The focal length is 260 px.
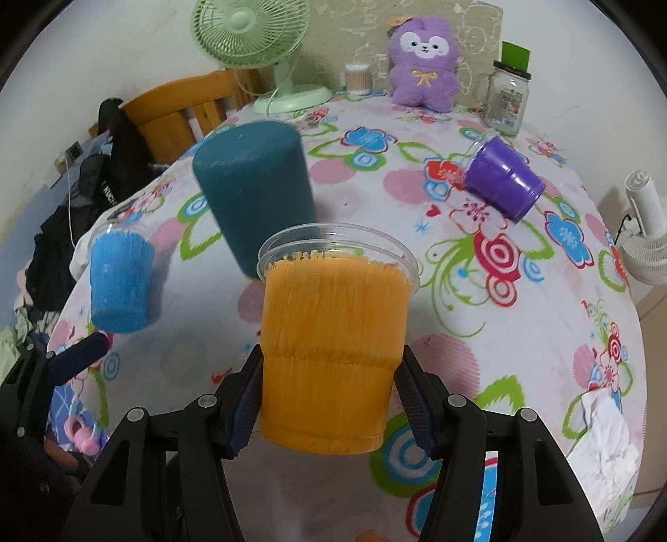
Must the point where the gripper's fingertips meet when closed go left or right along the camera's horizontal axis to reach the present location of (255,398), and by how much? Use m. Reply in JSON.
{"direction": "left", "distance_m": 0.030}

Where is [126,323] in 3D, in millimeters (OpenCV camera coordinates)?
(-169, 31, 160)

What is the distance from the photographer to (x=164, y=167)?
0.74m

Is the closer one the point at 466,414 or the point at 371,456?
the point at 466,414

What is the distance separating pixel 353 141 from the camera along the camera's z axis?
30.4cm

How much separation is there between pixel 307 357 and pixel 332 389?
13 mm

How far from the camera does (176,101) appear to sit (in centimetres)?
51.5

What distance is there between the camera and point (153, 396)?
0.14 meters

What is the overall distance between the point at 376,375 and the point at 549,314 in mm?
173

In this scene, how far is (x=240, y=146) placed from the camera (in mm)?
109

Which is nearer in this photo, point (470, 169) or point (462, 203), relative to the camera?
point (470, 169)

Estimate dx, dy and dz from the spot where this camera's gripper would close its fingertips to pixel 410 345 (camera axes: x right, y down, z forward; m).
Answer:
(0.049, 0.002, 0.026)

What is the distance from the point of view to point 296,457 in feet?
0.40

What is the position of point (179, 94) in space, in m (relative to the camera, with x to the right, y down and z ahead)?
(-0.443, -0.556, 0.494)

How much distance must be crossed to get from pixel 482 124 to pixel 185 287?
52.8 centimetres

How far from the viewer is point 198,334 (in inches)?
6.75

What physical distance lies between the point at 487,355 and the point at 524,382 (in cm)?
3.6

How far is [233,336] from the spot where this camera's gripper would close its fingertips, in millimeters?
80

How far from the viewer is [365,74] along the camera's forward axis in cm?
39.9

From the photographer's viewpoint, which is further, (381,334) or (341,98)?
(341,98)

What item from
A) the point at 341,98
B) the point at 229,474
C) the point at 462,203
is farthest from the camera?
the point at 341,98

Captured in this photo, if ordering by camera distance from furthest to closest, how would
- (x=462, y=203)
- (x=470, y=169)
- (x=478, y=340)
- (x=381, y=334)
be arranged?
(x=462, y=203), (x=470, y=169), (x=478, y=340), (x=381, y=334)

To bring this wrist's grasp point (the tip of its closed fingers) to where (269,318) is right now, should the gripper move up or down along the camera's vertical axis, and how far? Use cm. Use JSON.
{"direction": "up", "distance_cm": 2.4}

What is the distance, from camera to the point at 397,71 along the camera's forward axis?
0.34m

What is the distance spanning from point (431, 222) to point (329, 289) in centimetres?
16.4

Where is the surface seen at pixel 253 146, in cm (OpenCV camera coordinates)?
(-3.8, -6.7, 10.8)

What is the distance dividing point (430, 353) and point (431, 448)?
0.09 m
